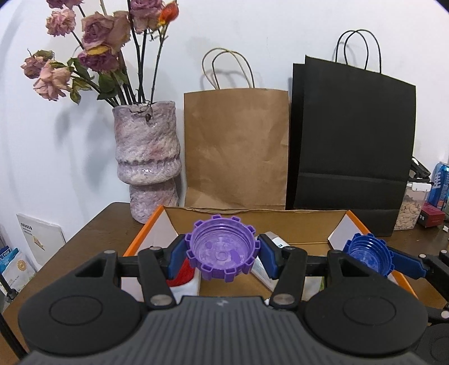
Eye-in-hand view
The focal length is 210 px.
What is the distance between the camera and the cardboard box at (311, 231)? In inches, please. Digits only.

13.3

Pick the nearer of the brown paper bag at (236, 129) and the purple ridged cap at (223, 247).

purple ridged cap

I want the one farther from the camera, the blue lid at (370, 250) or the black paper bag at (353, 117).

black paper bag

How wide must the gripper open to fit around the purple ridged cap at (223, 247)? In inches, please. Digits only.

1.9

